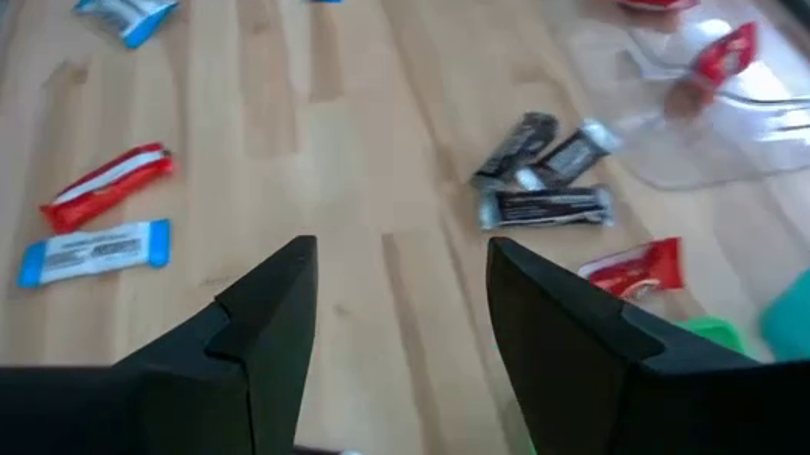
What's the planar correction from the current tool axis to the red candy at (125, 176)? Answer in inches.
7.3 in to the left and 2.7 in down.

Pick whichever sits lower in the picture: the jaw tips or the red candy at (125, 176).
The jaw tips.

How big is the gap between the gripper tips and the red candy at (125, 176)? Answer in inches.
About 12.3 in.

